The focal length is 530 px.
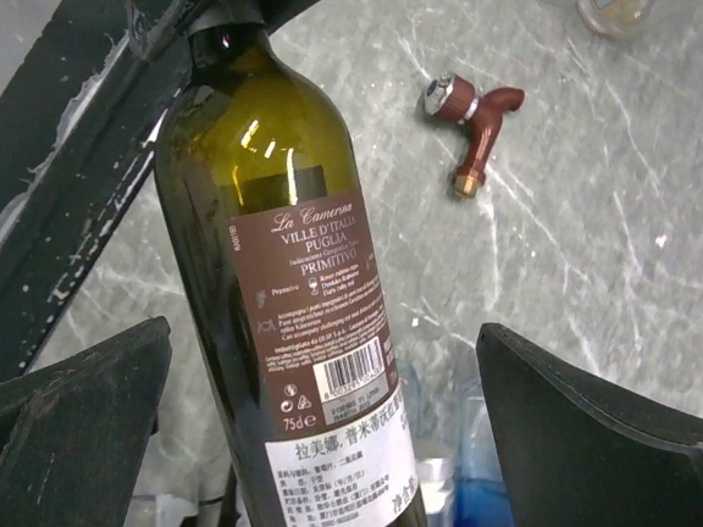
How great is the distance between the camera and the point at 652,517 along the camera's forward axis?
6.6 cm

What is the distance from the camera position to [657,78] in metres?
0.514

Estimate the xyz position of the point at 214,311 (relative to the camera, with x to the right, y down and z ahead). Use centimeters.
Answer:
(-4.7, 1.7, 18.1)

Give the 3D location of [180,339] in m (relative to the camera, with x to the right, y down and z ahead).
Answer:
(-0.140, 0.062, 0.427)

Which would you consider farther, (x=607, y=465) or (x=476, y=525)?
(x=476, y=525)

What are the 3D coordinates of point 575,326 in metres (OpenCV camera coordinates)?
(0.210, 0.059, 0.500)

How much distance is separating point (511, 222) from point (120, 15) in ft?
1.218

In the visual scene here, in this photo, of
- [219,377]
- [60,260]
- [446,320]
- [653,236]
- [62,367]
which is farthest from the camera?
[653,236]

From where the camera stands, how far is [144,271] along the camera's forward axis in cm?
42.2

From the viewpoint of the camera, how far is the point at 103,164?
414 millimetres

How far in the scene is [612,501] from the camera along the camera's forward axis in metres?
0.075

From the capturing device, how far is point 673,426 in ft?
0.257

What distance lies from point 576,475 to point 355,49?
429 millimetres

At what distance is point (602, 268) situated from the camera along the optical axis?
1.655 feet

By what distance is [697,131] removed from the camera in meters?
0.524

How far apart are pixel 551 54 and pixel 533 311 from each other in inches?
9.37

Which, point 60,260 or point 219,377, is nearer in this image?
point 219,377

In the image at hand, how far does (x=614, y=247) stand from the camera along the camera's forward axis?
50.7 centimetres

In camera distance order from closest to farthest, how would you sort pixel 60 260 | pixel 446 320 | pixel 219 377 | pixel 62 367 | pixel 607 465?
pixel 607 465 < pixel 62 367 < pixel 219 377 < pixel 60 260 < pixel 446 320

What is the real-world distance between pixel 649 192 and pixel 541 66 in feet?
0.529

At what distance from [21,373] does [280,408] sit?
325 mm

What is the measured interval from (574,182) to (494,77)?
0.122 m
